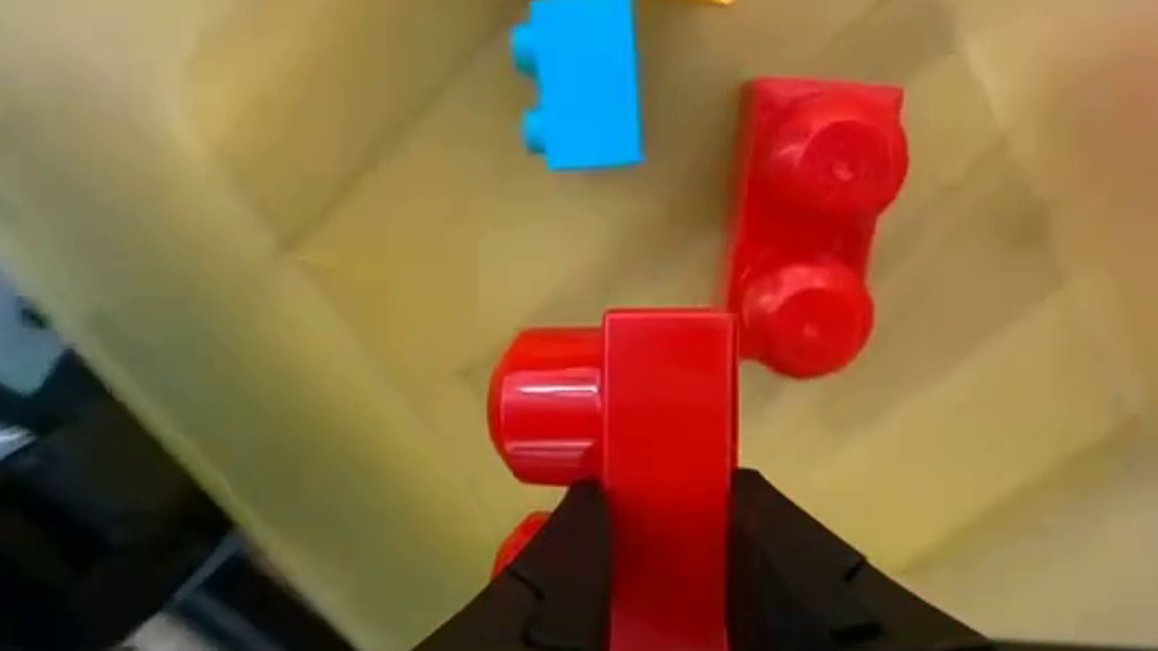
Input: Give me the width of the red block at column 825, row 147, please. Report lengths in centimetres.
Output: ~3.0 cm
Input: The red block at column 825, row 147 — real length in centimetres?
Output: ~6.0 cm
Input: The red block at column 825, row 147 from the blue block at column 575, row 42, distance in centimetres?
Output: ~5.2 cm
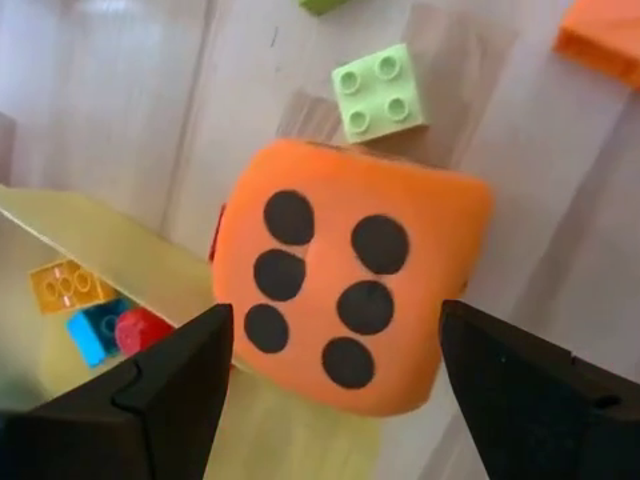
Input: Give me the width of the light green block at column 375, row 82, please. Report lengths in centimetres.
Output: ~3.1 cm
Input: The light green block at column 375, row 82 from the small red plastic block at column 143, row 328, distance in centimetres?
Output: ~16.4 cm
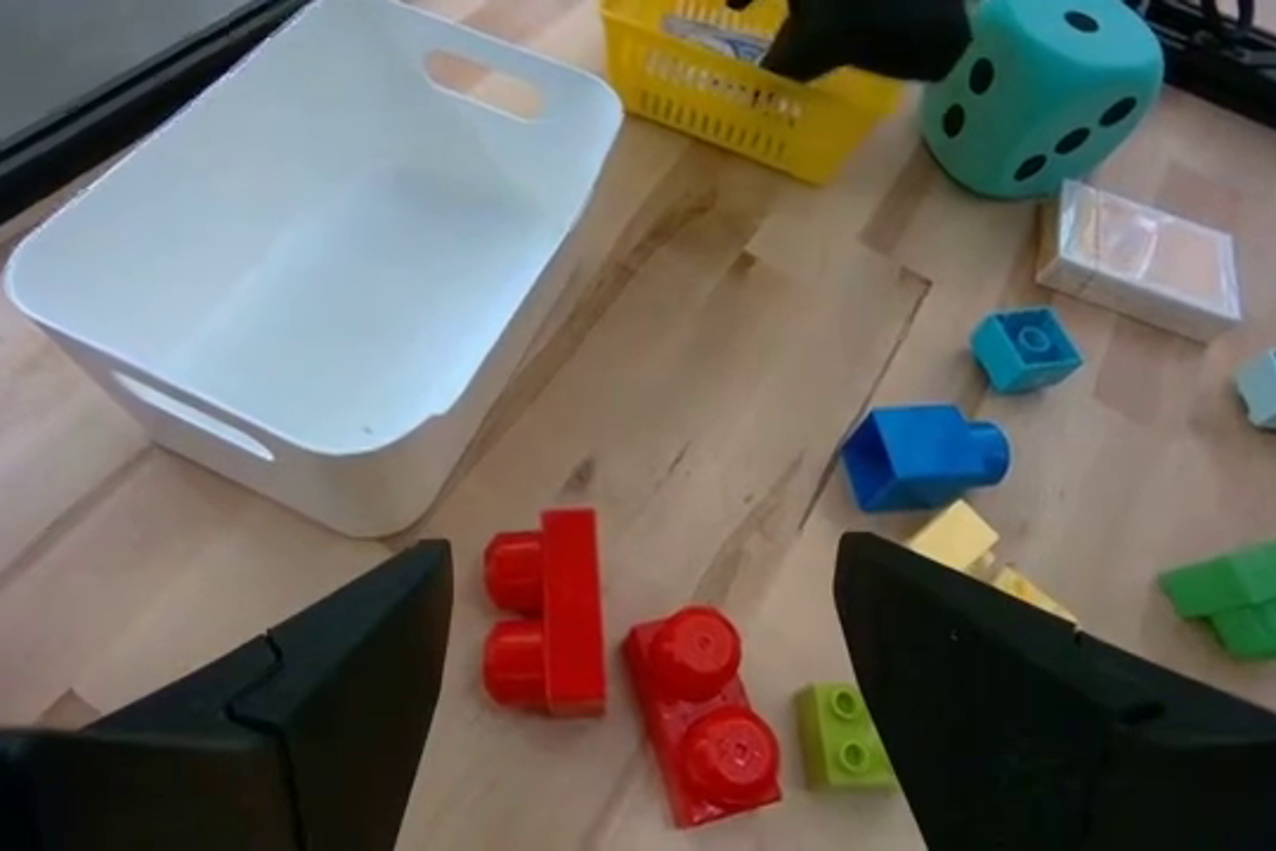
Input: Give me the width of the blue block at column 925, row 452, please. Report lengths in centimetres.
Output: ~4.1 cm
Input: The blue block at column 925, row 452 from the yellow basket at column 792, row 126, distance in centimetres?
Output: ~18.4 cm
